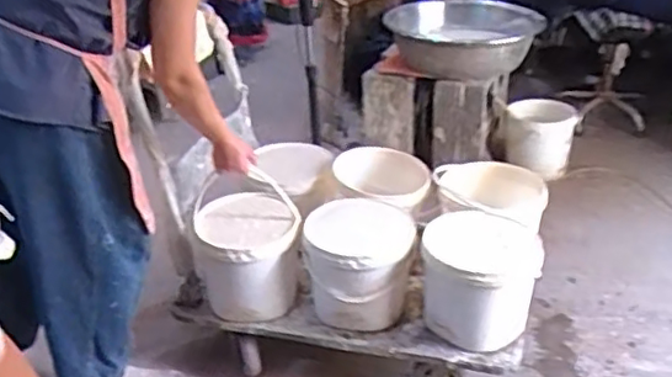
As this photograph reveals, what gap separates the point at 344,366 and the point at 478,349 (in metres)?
0.43

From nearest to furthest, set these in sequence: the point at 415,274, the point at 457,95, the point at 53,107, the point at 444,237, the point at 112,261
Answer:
the point at 53,107
the point at 112,261
the point at 444,237
the point at 415,274
the point at 457,95

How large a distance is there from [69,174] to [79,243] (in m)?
0.17

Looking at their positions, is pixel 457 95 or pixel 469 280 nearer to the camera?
pixel 469 280

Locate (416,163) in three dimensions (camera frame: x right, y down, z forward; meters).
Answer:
(0.225, -0.070, 2.049)

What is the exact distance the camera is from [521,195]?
1.93 meters

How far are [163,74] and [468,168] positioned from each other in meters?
0.96

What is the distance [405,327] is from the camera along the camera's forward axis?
1778 millimetres

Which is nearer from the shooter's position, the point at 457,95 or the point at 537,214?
the point at 537,214

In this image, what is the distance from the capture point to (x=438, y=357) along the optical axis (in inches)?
67.91

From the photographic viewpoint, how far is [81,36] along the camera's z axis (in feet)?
4.41

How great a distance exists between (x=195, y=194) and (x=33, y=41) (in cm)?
72.3

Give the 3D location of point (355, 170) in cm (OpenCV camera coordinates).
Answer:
(5.3, -4.9, 201.8)

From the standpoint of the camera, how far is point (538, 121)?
2817mm

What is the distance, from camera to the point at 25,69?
133.2 cm

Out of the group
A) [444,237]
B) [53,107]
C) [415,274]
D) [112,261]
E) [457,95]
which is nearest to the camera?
[53,107]

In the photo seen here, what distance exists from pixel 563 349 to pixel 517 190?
468 millimetres

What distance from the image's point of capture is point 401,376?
192.2cm

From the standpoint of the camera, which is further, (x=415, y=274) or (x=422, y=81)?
(x=422, y=81)

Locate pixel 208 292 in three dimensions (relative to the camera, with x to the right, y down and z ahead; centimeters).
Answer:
(-32.8, 26.8, 187.0)

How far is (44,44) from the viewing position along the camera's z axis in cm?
132.0

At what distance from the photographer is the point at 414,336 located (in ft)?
5.79

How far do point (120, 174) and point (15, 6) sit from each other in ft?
1.28
